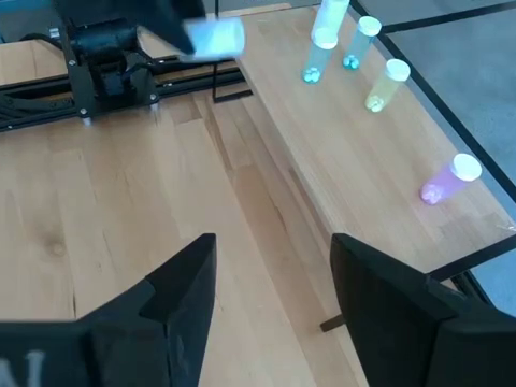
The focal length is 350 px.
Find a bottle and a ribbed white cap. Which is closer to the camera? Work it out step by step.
Bottle: at (393, 76), depth: about 36.6 cm
Ribbed white cap: at (466, 167), depth: about 31.1 cm
Comparison: 31.1 < 36.6
Closer: ribbed white cap
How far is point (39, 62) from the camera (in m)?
0.59
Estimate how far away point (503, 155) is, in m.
1.81
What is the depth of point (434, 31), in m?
2.27
